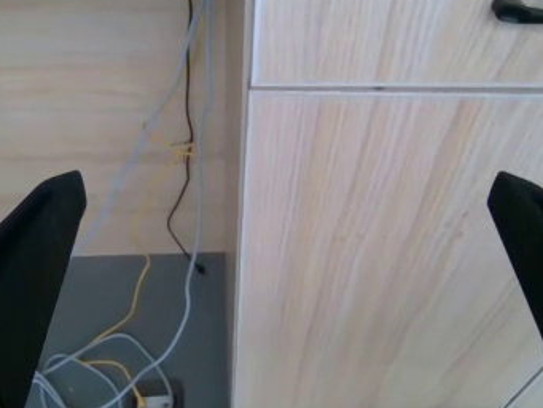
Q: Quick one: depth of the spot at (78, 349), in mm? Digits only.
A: 1124
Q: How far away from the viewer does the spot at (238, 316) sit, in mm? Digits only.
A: 593
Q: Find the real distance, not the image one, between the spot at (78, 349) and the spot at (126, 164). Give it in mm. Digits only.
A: 399
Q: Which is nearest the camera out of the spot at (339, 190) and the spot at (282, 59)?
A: spot at (282, 59)
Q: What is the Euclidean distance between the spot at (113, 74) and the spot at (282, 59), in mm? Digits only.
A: 651
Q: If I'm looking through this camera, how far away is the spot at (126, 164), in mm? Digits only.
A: 1084
